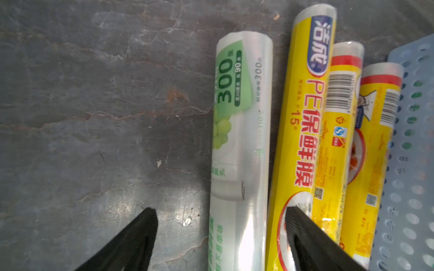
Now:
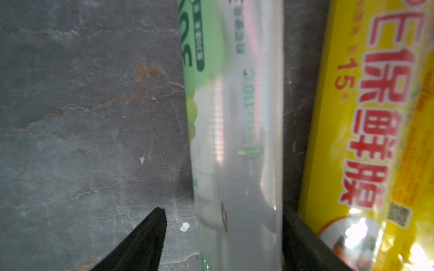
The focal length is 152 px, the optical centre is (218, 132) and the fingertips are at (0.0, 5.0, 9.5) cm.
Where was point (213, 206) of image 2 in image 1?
[235, 184]
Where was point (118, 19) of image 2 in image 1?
[159, 57]
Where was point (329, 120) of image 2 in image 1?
[288, 140]
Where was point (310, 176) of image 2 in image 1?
[278, 172]
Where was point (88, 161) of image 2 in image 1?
[105, 163]
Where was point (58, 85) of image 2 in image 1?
[92, 94]
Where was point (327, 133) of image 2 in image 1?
[287, 147]
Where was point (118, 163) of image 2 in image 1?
[135, 166]
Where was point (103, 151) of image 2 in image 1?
[123, 154]
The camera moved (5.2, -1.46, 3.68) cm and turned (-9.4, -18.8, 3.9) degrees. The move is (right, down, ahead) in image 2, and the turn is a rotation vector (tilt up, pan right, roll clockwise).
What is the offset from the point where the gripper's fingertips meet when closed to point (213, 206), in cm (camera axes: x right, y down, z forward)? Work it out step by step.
Match in image 1: (235, 184)
Lens distortion: small
Without the rotation = (235, 184) rotated by (9.4, 18.8, -3.9) degrees = (291, 158)
Disparity in x = 291 - 213 = 78 px
Pixels from centre = 291 - 218 = 73 px
Depth = (focal length × move right - pixels from centre × move ahead) / disparity = (152 × 5.2 - 73 × 3.68) / 78 = (790.4 - 268.64) / 78 = 521.76 / 78 = 6.7 cm
Right of the camera ≈ -0.2 cm
Down from the camera ≈ 3.1 cm
From the fingertips = (right, down, depth) - fingertips = (-0.2, 3.1, 6.7) - (0.0, 5.0, 9.5) = (-0.2, -1.9, -2.8) cm
Between the fingers? no
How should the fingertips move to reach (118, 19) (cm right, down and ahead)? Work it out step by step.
Match in image 1: (159, 57)
Lens distortion: small
Without the rotation = (159, 57) rotated by (9.4, 18.8, -3.9) degrees = (203, 33)
Disparity in x = 203 - 118 = 85 px
Pixels from centre = 203 - 218 = -15 px
Depth = (focal length × move right - pixels from centre × move ahead) / disparity = (152 × 5.2 - (-15) × 3.68) / 85 = (790.4 - (-55.2)) / 85 = 845.6 / 85 = 9.9 cm
Right of the camera ≈ -6.6 cm
Down from the camera ≈ -6.9 cm
From the fingertips = (right, down, depth) - fingertips = (-6.6, -6.9, 9.9) - (0.0, 5.0, 9.5) = (-6.6, -11.9, 0.4) cm
Between the fingers? no
